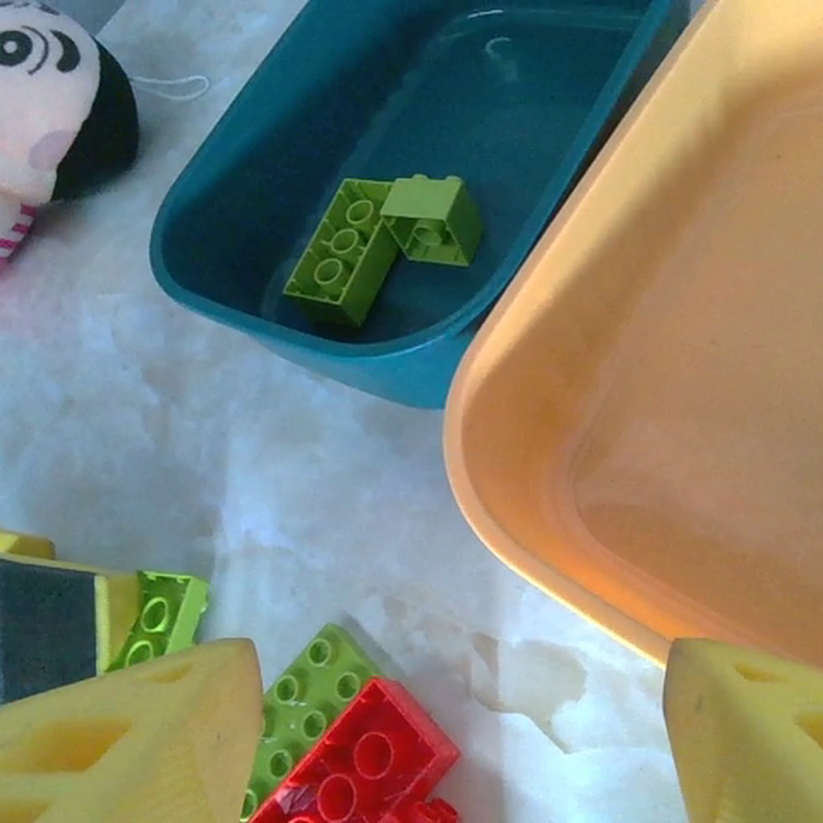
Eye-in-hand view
The axial distance from the jaws to the orange tub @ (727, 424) is 0.13 m.
In the pointing direction, the distance still to close between the jaws and the lime green brick @ (175, 599) is 0.13 m.
With respect to the fingers, the orange tub is located on the right.
